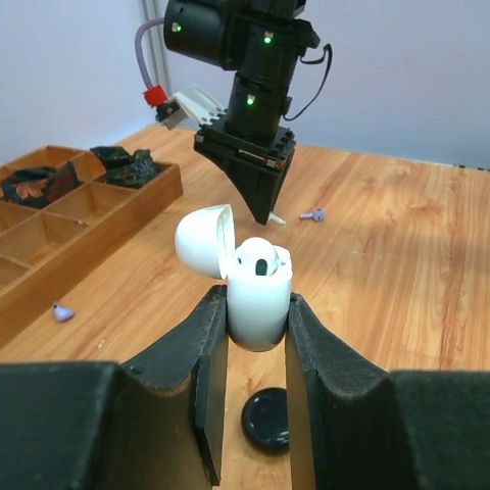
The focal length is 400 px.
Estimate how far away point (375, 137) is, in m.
0.772
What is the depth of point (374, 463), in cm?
4.1
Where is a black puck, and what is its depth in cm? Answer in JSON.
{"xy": [265, 424], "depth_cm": 27.8}
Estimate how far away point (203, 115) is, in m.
0.424
